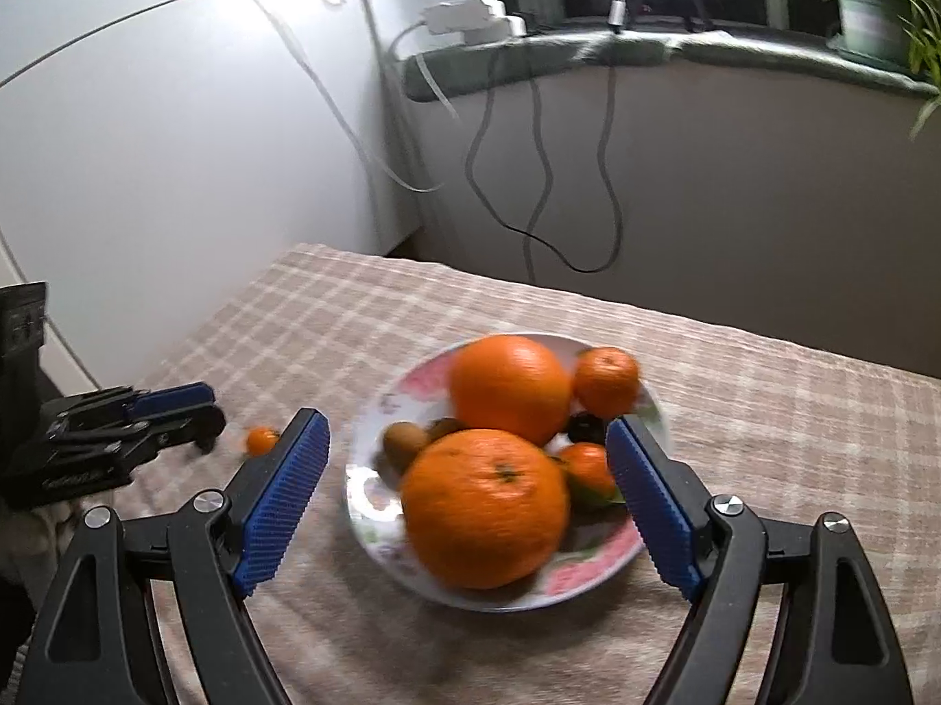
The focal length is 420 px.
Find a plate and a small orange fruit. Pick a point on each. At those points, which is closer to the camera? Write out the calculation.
Plate: at (604, 542), depth ≈ 16.9 cm
Small orange fruit: at (608, 375), depth ≈ 20.9 cm
Compare the depths: 16.9 < 20.9
Closer: plate
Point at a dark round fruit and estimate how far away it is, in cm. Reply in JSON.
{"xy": [585, 427], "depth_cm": 21.9}
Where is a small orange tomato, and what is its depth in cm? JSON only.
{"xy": [257, 442], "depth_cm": 27.1}
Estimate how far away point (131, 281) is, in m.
0.386
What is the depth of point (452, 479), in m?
0.159
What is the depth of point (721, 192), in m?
0.467
